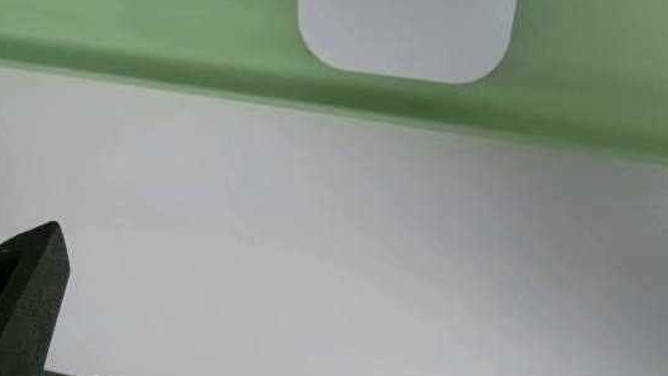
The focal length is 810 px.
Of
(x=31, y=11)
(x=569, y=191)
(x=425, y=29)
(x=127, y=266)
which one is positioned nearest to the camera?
(x=425, y=29)

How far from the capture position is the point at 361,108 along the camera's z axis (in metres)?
0.27

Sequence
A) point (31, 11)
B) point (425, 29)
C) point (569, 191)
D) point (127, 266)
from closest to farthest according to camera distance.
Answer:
point (425, 29) < point (569, 191) < point (31, 11) < point (127, 266)

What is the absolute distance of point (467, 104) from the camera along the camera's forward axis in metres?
0.26

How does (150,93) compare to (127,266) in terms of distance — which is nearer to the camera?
(150,93)

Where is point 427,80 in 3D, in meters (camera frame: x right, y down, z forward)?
(0.027, -0.031, 0.241)

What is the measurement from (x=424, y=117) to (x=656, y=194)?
7.7 cm

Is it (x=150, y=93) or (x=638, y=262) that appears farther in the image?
(x=150, y=93)

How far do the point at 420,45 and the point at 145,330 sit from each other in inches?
6.80

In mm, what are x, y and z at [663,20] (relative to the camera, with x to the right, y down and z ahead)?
(94, -47, 241)

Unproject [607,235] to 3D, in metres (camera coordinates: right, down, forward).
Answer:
(0.090, 0.016, 0.269)

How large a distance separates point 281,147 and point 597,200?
4.23 inches

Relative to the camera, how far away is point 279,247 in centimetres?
30.1

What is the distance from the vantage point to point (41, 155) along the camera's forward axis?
12.29 inches

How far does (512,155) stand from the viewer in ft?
0.88

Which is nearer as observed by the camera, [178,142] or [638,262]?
[638,262]

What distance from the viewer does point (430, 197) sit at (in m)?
0.28

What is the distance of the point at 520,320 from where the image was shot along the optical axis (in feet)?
0.94

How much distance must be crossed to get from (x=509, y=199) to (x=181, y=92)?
119 mm

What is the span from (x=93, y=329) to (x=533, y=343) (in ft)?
0.60

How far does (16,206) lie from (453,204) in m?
0.17

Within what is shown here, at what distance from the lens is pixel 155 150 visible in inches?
11.77

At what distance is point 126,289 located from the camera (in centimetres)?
32.6
